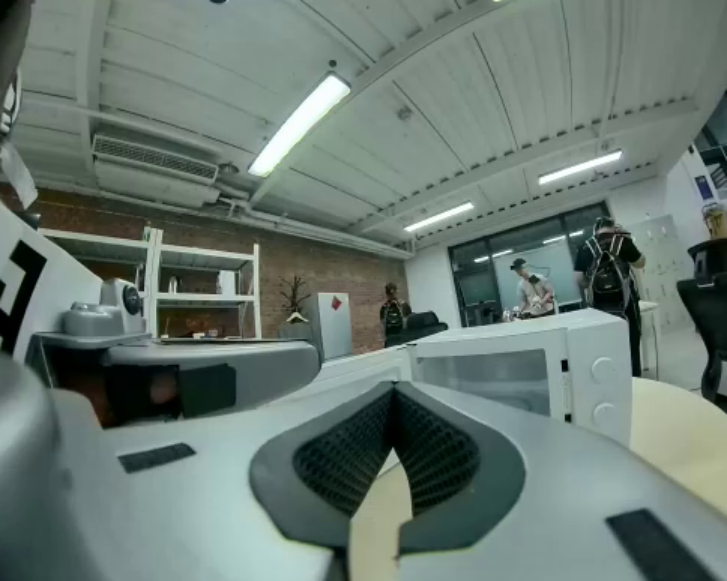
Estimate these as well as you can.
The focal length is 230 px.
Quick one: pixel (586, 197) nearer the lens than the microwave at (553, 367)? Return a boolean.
false
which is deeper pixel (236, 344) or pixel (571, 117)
pixel (571, 117)
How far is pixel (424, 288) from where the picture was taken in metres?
~4.75 m
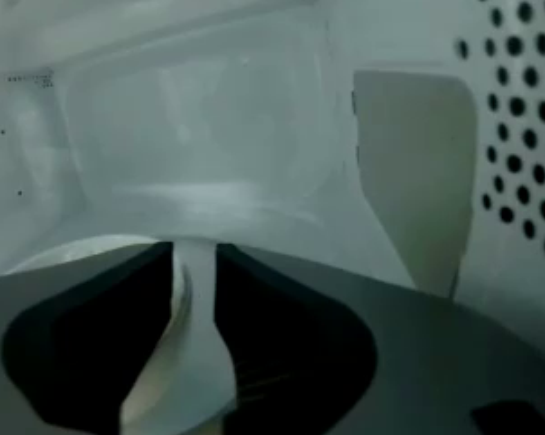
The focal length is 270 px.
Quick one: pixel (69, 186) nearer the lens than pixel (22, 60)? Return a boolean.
false
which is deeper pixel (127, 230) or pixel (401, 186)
pixel (127, 230)
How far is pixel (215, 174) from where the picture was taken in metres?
~0.26 m
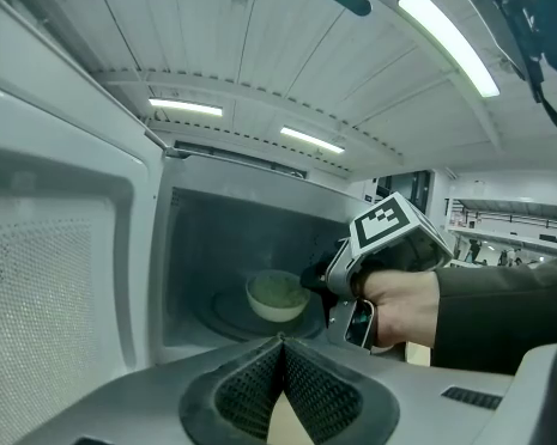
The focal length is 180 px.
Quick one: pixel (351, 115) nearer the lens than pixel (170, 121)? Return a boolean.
true
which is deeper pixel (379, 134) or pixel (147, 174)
pixel (379, 134)
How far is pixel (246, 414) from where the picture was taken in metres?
~0.06 m
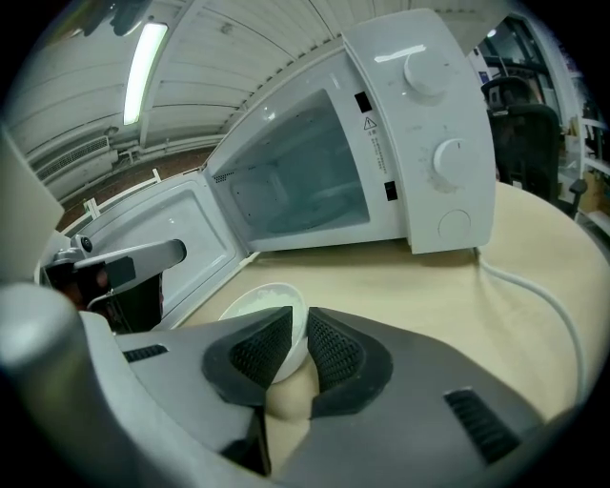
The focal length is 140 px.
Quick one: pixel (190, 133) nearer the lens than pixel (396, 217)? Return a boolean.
false
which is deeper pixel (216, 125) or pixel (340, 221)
pixel (216, 125)
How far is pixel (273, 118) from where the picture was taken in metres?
~0.16 m
